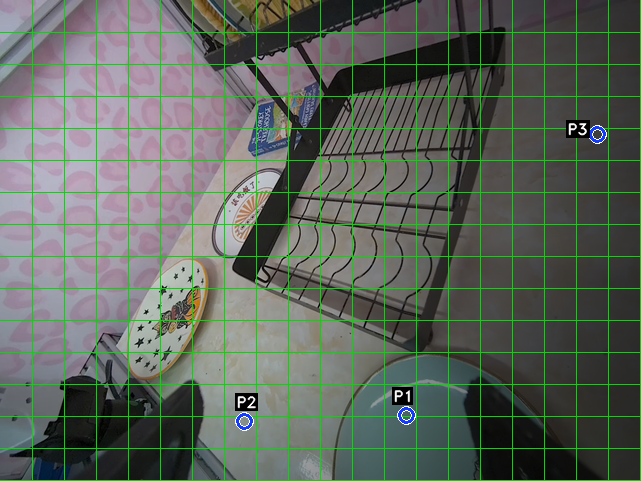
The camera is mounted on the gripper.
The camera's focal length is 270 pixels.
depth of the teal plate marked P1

26.4 cm

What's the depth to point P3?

29.3 cm

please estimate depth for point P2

36.7 cm

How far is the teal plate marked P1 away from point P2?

22.4 cm

